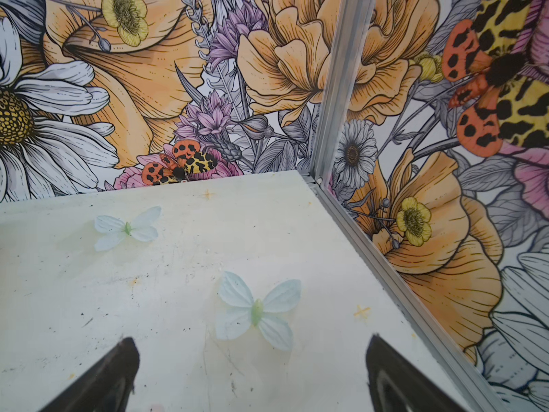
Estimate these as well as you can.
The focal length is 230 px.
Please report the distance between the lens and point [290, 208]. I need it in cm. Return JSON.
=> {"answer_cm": 40.8}
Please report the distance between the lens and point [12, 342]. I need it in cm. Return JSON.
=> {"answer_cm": 20.6}
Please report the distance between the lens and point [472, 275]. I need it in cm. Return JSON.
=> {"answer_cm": 28.7}
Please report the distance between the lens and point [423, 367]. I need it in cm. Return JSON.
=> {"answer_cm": 24.1}
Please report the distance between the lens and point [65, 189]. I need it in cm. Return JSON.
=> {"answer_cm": 40.0}
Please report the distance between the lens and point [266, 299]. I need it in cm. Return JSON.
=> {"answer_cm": 27.7}
